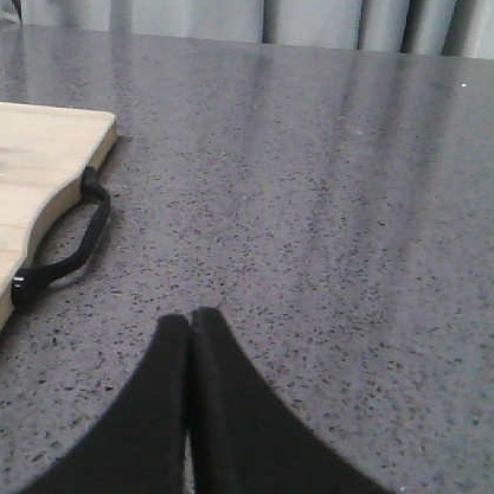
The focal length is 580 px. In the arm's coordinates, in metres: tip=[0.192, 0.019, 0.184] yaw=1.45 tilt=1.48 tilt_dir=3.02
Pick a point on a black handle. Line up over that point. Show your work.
Black handle: at (89, 242)
Where the gripper would land: below the picture
Error right in the picture ≈ -0.045 m
Error up in the picture ≈ 0.136 m
Picture right, in the arm's axes = (cos(yaw), sin(yaw)) = (cos(1.45), sin(1.45)) = (0.121, 0.993)
Picture up, in the arm's axes = (-sin(yaw), cos(yaw)) = (-0.993, 0.121)
Move = error right * picture right + error up * picture up = -0.045 * (0.121, 0.993) + 0.136 * (-0.993, 0.121) = (-0.140, -0.028) m
Goal = tip + move = (0.192, 0.019) + (-0.140, -0.028) = (0.052, -0.009) m
Length of the move = sqrt((-0.140)^2 + (-0.028)^2) = 0.143 m
Lined up already (within 0.02 m)? 0.143 >= 0.02, so no
